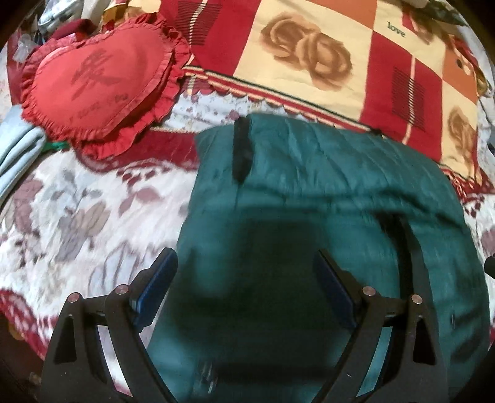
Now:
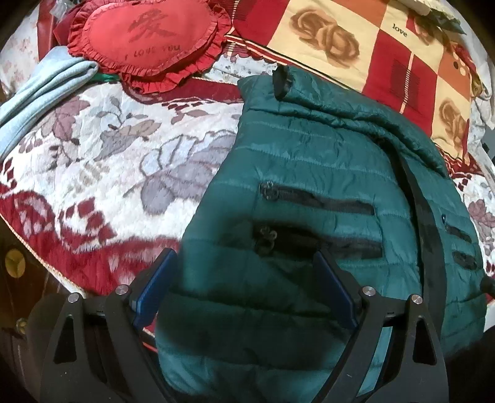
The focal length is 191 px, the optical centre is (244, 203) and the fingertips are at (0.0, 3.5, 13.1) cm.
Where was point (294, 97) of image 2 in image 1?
[257, 186]
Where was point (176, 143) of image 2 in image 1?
[117, 262]
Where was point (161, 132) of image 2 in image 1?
[108, 231]
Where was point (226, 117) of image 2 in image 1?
[173, 212]
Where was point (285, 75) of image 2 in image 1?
[242, 145]
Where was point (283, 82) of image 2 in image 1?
[241, 156]
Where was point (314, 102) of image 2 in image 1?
[288, 188]
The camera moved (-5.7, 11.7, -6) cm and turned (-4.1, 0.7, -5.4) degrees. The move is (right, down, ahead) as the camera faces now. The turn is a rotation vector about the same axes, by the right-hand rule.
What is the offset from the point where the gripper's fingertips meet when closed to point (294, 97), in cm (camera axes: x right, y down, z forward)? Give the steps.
Match in image 1: (257, 186)
Lens distortion: too large to triangulate
Depth by eye ≈ 22.8 cm
Right of the camera ≈ 6.9 cm
Down from the camera ≈ -14.6 cm
Offset = (right, down, depth) − fingertips = (6.9, -14.6, 22.8) − (0.0, 3.5, 13.1) = (6.9, -18.1, 9.7) cm
Between the fingers? no
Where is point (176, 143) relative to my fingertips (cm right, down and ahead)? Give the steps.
Match in image 1: (117, 262)
Lens distortion: too large to triangulate
Depth by eye ≈ 23.5 cm
Right of the camera ≈ -9.2 cm
Down from the camera ≈ -7.9 cm
Offset = (right, down, depth) − fingertips = (-9.2, -7.9, 23.5) − (0.0, 3.5, 13.1) = (-9.2, -11.4, 10.4) cm
Between the fingers? no
